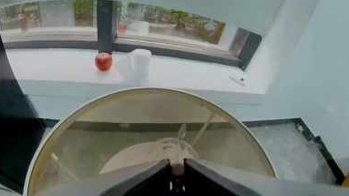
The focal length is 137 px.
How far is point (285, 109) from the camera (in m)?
0.990
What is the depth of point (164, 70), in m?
0.690
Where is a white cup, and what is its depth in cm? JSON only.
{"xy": [139, 61], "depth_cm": 56.6}
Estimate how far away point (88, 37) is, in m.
0.679
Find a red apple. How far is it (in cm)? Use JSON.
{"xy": [102, 61], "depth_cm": 54.4}
